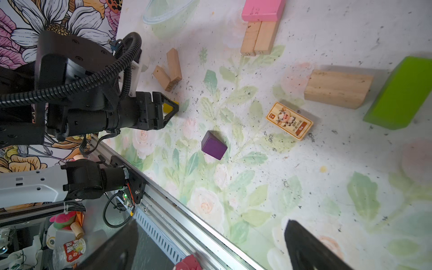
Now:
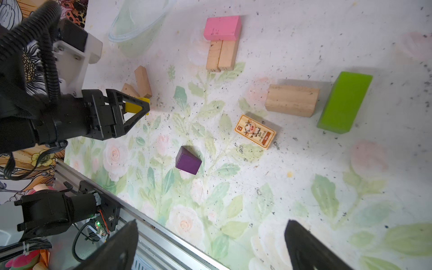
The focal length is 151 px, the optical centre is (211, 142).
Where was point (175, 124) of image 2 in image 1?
[203, 109]
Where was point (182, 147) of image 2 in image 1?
[208, 132]
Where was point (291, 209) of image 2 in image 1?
[320, 205]
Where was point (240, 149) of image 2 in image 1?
[269, 138]
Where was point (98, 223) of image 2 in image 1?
[125, 195]
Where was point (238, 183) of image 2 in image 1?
[264, 172]
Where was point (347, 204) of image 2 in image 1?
[390, 208]
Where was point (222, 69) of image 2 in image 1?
[258, 52]
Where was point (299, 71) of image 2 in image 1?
[349, 56]
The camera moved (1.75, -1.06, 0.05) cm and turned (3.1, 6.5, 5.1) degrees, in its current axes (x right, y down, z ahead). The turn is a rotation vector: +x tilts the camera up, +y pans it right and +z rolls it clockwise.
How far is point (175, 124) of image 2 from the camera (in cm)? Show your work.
Match in image 1: (203, 109)
Lens distortion: small
Without the rotation = (203, 109) rotated by (-3.1, -6.5, -5.1) degrees = (183, 119)
Parallax in x = 183 − 175 = 8 px, too small to triangulate
Estimated depth ≈ 32.1 cm
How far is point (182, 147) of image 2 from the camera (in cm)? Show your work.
Match in image 1: (208, 132)
Lens distortion: small
Without the rotation = (208, 132) rotated by (-3.1, -6.5, -5.1) degrees = (190, 141)
Parallax in x = 190 − 182 = 8 px, too small to triangulate
Estimated depth ≈ 30.4 cm
